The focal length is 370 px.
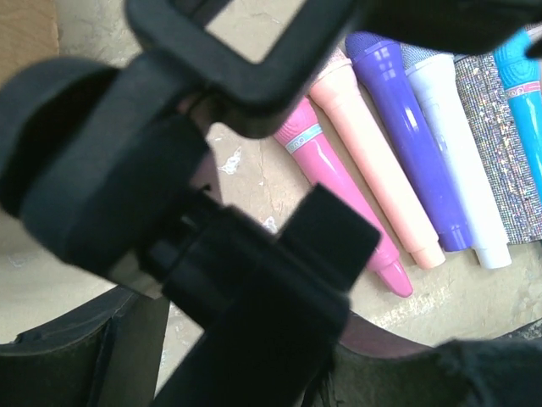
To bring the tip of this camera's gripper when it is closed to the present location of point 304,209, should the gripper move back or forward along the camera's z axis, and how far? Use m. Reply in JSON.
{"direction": "back", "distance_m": 0.071}

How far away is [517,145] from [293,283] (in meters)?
0.377

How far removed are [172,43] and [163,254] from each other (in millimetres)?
39

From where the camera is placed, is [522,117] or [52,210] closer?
[52,210]

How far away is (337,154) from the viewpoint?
0.369 meters

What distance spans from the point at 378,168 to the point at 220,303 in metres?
0.302

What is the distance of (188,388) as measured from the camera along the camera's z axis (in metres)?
0.067

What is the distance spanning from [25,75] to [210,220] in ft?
0.132

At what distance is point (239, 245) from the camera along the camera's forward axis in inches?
2.76

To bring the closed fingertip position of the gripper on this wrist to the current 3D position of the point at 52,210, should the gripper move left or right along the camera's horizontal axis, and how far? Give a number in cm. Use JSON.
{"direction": "left", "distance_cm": 1.7}

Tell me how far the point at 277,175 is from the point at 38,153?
1.000 ft

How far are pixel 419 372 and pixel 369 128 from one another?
32.5 centimetres

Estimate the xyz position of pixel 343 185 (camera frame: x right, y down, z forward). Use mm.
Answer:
(64, -16, 333)

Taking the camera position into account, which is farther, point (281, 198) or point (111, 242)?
point (281, 198)

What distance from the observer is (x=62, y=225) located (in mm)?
58

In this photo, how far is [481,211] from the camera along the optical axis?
0.356 m

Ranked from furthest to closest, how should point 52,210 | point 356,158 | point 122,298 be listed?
point 356,158 → point 122,298 → point 52,210

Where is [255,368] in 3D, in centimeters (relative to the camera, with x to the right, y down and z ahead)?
(-0.3, 3.0, 6.7)

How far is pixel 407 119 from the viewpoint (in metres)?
0.353

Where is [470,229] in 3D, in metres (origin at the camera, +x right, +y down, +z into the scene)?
(0.188, 0.024, 0.360)

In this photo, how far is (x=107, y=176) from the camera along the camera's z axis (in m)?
0.059

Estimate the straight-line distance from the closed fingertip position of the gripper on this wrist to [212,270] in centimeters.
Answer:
8.0

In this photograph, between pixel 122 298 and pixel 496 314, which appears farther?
pixel 496 314

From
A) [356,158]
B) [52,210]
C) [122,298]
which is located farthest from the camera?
[356,158]

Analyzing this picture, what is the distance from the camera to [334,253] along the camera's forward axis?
0.245 ft

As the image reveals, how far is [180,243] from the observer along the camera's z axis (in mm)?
69

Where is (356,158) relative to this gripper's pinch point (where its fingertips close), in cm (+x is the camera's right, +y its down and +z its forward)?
(10.0, -6.7, 20.5)
